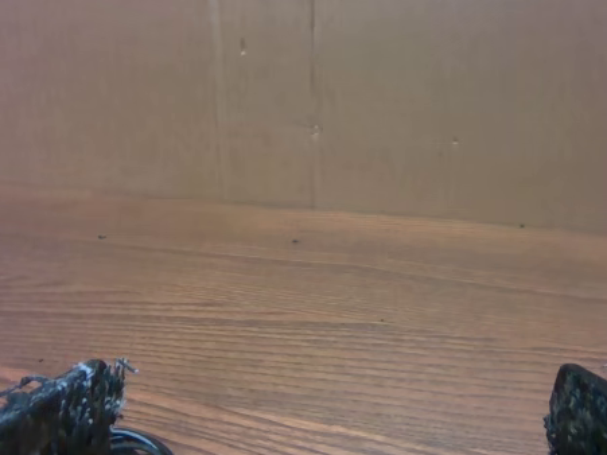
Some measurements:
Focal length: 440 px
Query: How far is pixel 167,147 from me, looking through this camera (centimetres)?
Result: 69.1 centimetres.
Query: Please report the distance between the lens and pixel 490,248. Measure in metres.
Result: 0.524 metres.
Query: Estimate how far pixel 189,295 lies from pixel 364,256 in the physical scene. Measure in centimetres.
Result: 20.2 centimetres.
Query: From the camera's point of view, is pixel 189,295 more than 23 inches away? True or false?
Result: False.
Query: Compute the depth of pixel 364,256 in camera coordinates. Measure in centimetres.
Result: 52.1 centimetres.
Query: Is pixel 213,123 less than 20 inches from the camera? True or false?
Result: False.
